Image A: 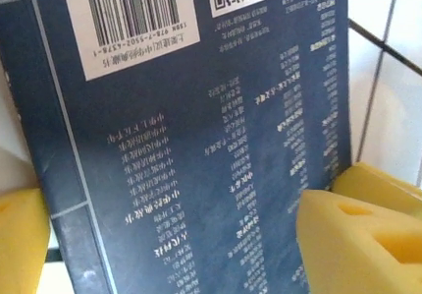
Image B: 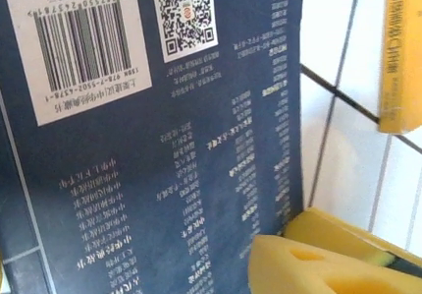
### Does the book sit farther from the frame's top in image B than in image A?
yes

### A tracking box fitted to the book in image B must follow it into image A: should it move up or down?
up

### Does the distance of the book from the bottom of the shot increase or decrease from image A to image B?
decrease

